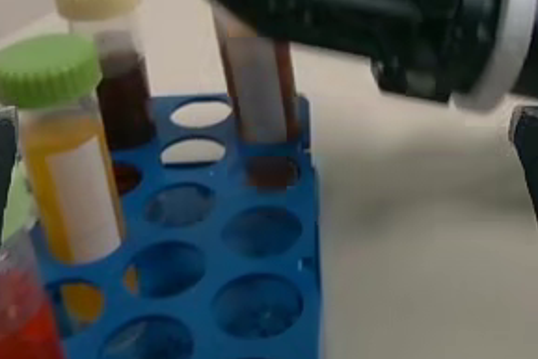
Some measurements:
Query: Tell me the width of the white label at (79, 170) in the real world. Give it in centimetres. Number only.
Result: 1.7
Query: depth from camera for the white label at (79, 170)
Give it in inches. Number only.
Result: 9.2
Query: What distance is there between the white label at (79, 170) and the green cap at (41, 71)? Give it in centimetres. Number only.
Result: 3.7
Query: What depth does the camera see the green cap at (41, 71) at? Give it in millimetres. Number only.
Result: 214
